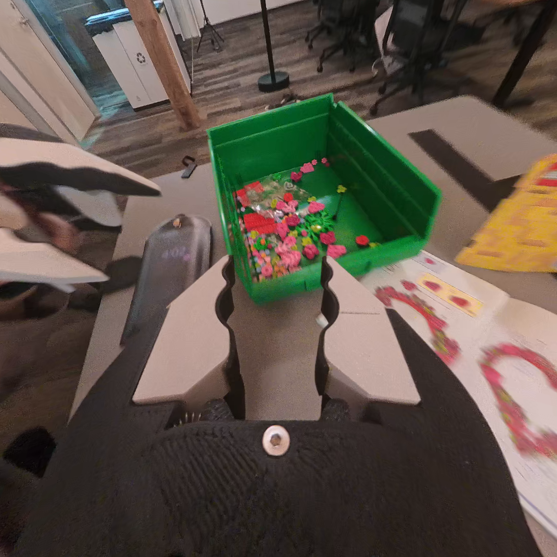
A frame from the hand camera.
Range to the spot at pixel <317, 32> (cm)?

336.2

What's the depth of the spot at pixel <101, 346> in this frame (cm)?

30.2

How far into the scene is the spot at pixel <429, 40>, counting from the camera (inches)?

63.7

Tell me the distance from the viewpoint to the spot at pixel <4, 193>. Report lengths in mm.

152

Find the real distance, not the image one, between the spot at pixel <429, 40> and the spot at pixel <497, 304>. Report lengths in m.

2.307

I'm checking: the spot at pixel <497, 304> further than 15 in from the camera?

No

